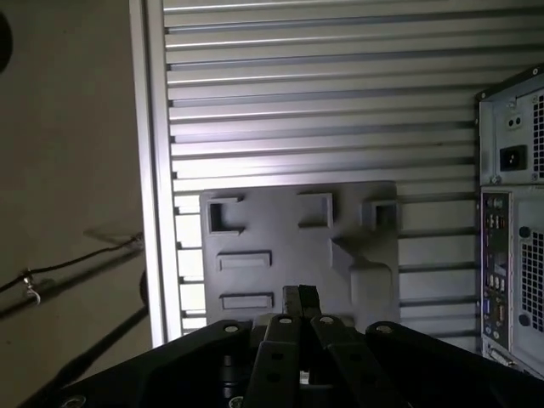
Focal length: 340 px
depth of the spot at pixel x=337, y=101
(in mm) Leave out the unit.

368

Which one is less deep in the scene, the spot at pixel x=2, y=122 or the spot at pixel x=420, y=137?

spot at pixel x=420, y=137

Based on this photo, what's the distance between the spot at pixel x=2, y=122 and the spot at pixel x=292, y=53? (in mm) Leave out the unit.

1268

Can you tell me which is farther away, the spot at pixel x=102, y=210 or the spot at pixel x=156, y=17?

spot at pixel x=102, y=210

